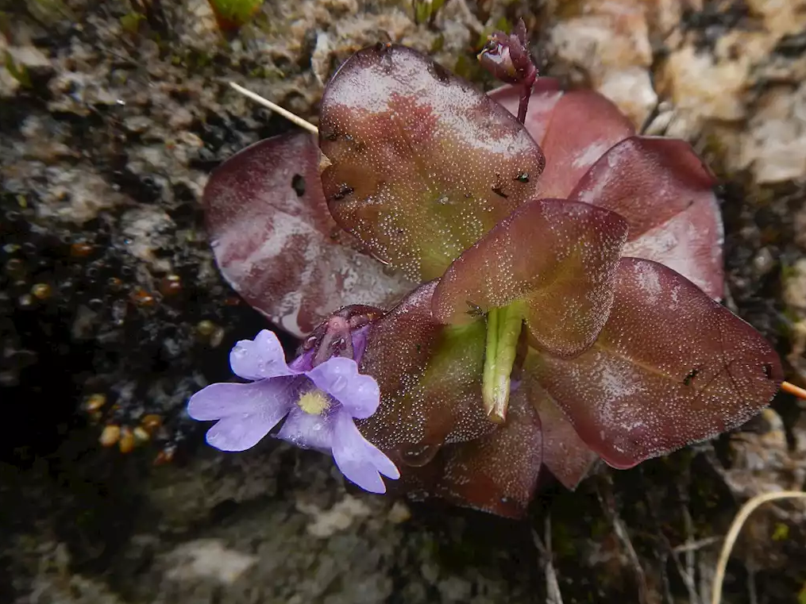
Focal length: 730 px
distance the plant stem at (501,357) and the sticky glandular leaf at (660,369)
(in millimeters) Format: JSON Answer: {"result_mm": 20}
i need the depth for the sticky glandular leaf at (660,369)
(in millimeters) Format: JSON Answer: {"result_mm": 90}
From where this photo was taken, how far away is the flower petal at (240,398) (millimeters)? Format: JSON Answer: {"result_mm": 74}
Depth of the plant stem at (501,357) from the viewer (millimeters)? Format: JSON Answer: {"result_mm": 89}
